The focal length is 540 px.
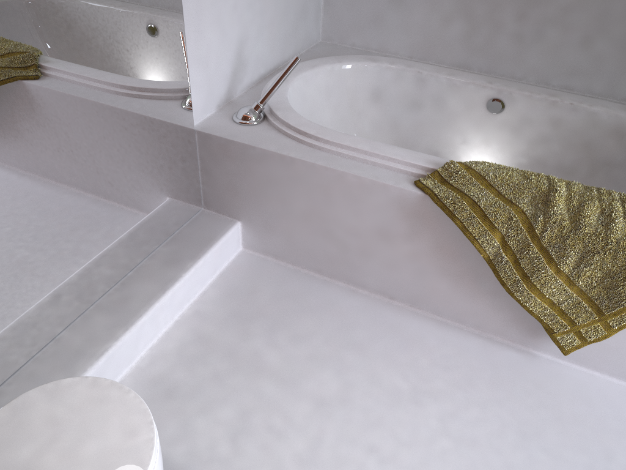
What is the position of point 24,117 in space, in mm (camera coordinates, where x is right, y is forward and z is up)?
(-638, 1200, 259)

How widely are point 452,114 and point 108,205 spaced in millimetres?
1454

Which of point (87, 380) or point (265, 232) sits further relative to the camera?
point (265, 232)

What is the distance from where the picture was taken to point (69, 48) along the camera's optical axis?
1.25m

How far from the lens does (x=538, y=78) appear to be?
226 centimetres

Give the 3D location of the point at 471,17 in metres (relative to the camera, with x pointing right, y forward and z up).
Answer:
(0.65, 2.24, 0.90)

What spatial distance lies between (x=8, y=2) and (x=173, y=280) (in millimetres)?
887

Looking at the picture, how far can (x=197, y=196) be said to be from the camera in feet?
6.43

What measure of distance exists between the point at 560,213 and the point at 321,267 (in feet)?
2.63

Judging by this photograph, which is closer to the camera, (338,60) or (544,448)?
(544,448)

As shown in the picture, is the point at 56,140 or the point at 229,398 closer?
the point at 56,140

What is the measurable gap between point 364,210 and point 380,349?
1.43 feet

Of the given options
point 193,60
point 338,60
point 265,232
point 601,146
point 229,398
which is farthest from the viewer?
point 338,60

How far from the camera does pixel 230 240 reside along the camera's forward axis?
1947mm

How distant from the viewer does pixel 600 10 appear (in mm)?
2034

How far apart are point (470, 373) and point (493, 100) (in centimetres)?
113

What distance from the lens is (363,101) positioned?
238 centimetres

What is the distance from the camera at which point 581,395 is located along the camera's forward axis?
1.59 metres

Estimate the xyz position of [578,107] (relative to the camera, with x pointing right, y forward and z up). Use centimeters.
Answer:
(101, 207, 49)

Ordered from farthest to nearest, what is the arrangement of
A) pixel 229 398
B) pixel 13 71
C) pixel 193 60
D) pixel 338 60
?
pixel 338 60 → pixel 193 60 → pixel 229 398 → pixel 13 71

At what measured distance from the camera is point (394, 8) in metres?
2.36

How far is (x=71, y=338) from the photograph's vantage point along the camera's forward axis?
4.95ft

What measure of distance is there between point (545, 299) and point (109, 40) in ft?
4.45
